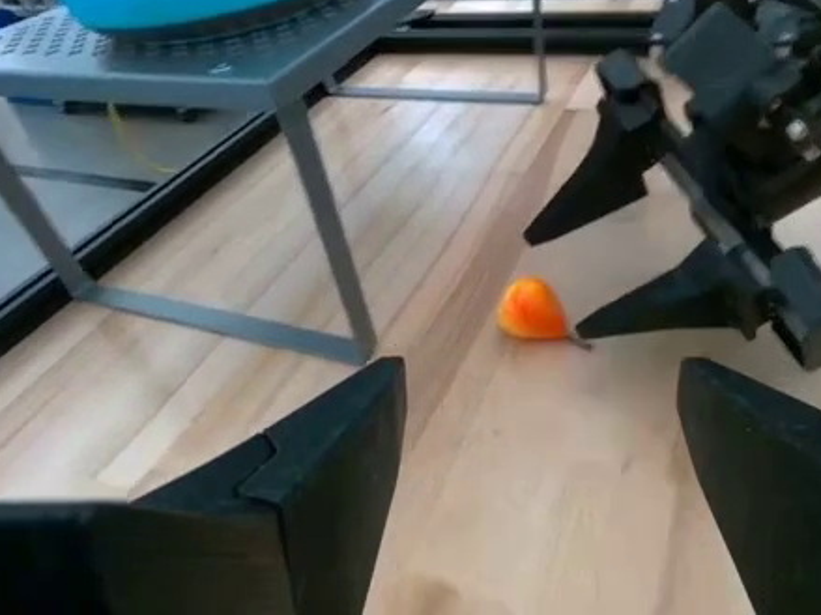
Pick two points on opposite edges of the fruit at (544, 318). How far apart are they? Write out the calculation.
True span ~ 2.7 cm
Endpoints: (542, 338), (549, 285)
Span in pixels = sqrt((549 - 542)**2 + (338 - 285)**2) = 53 px
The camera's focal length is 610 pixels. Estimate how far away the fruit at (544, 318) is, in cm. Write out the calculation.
Distance = focal length * true span / span in pixels = 610 * 2.7 / 53 = 31.1 cm
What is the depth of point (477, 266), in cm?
36.9
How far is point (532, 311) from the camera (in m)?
0.302
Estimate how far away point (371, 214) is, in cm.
42.9
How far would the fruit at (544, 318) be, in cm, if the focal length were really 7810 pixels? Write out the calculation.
Distance = focal length * true span / span in pixels = 7810 * 2.7 / 53 = 397.9 cm
